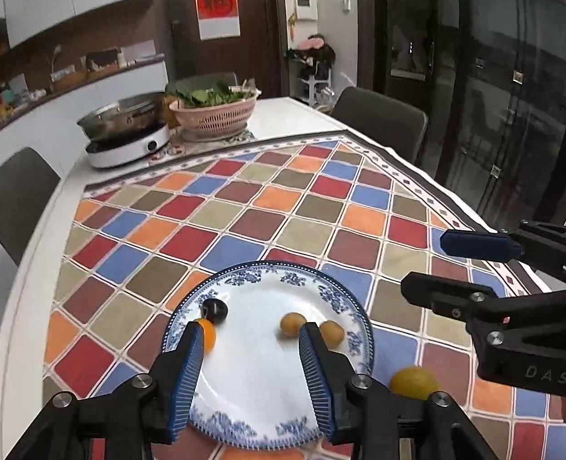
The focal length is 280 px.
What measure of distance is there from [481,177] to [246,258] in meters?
1.40

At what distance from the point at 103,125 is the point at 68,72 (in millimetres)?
1540

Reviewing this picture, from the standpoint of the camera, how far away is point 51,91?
1246mm

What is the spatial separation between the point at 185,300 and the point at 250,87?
32.17 inches

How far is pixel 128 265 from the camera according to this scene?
1.167 ft

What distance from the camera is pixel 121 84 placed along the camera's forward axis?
1.37m

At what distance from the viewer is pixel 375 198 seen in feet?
1.60

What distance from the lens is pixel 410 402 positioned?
0.06 m

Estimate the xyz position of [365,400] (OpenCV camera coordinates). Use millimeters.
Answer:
(24, 46, 64)

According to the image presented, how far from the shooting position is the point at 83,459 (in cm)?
3.9

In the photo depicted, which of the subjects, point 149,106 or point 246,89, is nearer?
point 149,106

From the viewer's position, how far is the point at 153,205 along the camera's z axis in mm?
473

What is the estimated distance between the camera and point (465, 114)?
3.711 ft

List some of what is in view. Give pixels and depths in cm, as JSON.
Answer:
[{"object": "dark plum", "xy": [215, 309], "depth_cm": 27.6}, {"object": "pan", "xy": [123, 117], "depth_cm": 55.6}, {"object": "blue-and-white plate", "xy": [254, 381], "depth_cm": 23.4}, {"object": "yellow fruit", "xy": [415, 381], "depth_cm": 19.2}]

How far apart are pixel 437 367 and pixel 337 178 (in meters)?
0.39

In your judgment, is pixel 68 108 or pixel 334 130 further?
pixel 68 108

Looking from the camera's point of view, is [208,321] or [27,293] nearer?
[208,321]

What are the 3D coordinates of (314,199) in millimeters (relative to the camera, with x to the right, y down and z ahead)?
(55, -53, 478)
